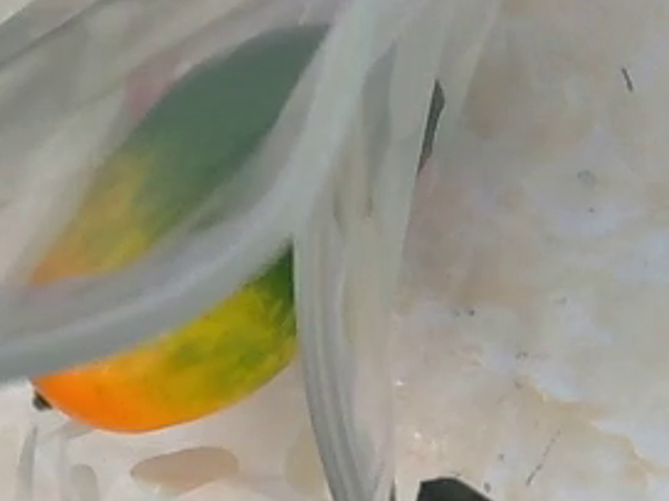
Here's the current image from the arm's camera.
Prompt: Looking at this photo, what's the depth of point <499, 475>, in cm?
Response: I'd say 33.0 centimeters.

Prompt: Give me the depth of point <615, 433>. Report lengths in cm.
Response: It's roughly 31.9 centimeters from the lens.

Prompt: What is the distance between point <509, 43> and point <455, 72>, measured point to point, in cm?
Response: Looks like 1.9 centimeters.

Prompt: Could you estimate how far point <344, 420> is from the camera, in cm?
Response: 34.3 centimeters, roughly.

